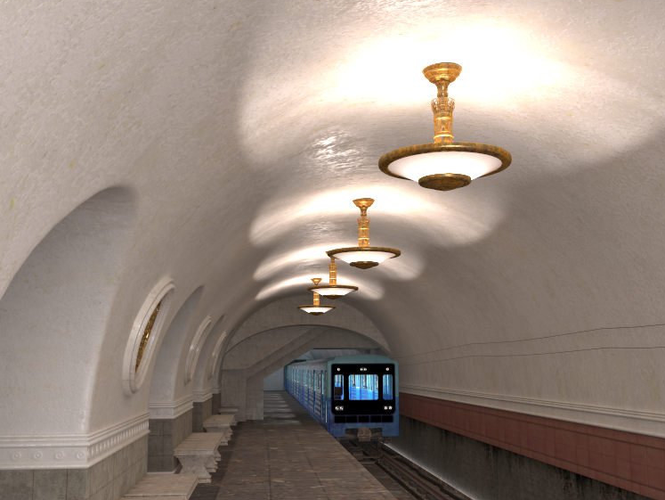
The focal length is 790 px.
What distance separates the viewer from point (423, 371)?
2062cm

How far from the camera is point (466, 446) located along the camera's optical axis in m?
16.8

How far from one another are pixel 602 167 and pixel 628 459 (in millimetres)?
3876

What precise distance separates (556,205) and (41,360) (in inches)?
212

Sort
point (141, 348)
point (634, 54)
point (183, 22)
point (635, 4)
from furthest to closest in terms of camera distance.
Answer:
point (141, 348)
point (634, 54)
point (635, 4)
point (183, 22)

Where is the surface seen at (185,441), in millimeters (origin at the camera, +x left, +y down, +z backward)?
(2482, 3237, -13343)

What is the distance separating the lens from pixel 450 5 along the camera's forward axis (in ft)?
16.5

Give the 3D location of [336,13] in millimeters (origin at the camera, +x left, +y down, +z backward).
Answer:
(-22, -1408, -4729)

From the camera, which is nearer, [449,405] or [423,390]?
[449,405]

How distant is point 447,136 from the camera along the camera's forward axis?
5.98 meters

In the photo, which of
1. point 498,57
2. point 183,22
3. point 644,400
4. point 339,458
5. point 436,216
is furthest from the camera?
point 339,458

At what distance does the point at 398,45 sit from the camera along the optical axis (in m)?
5.56

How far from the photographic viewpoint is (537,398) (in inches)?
477

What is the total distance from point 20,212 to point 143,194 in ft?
5.91

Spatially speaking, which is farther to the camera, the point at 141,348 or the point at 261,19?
the point at 141,348

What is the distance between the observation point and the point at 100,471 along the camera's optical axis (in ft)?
21.7

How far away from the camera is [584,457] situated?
34.0ft

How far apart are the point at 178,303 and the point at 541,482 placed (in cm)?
647

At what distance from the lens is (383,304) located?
21.0m

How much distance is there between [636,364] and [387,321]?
13.9 meters

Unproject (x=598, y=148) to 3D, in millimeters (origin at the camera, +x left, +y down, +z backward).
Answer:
(-2317, -883, -6854)

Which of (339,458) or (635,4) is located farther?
(339,458)

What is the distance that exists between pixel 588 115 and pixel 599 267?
2.82m
